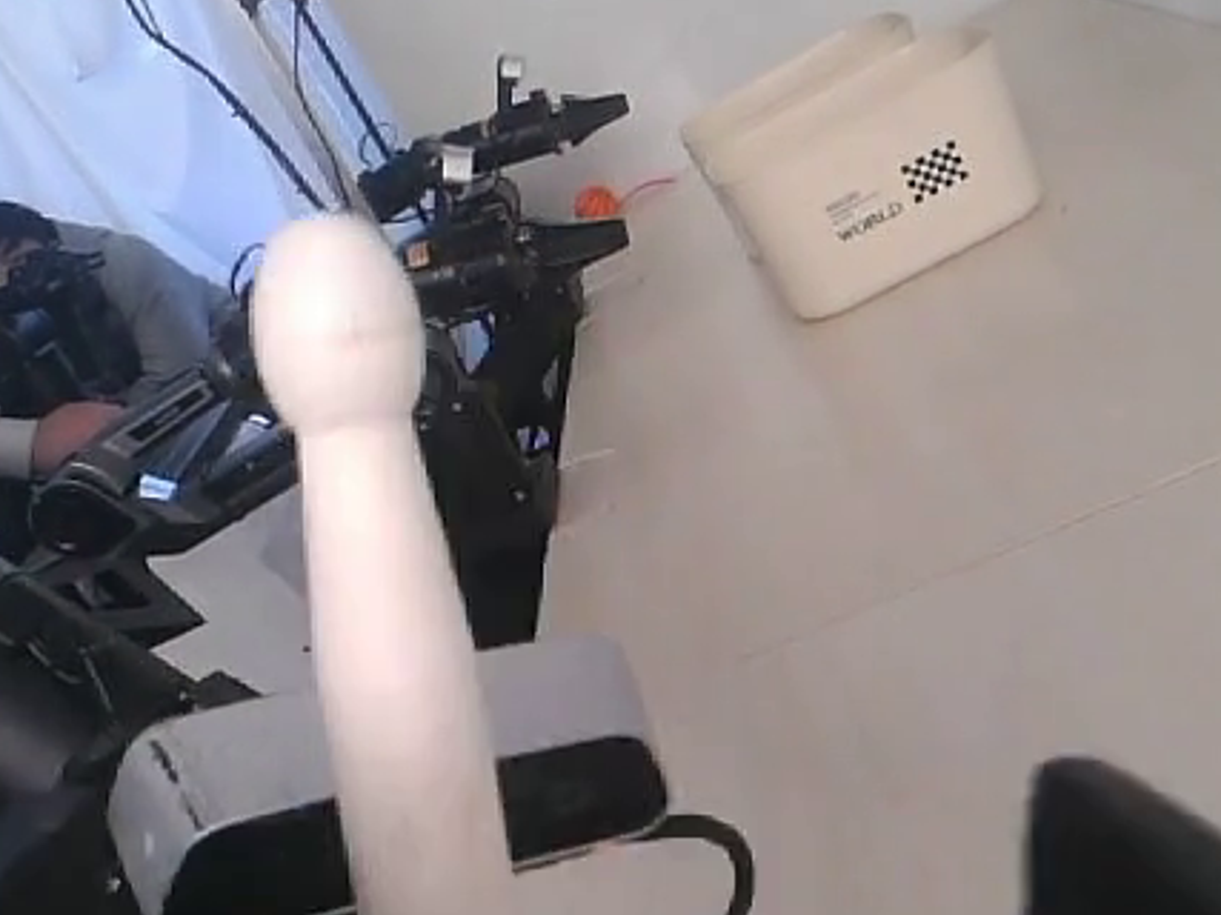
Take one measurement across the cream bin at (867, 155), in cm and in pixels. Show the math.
True size ≈ 23.2 cm
Edge pixels: (736, 225), (1007, 89)
Size in the image = √((1007 − 736)² + (225 − 89)²) = 303 px
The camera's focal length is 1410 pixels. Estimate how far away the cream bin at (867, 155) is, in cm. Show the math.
Depth = focal length × true size / size in the image = 1410 × 23.2 / 303 = 108.0 cm
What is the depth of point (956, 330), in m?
1.008
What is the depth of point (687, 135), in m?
1.442
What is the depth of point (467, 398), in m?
1.086
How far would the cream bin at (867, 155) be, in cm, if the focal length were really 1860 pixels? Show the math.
Depth = focal length × true size / size in the image = 1860 × 23.2 / 303 = 142.4 cm
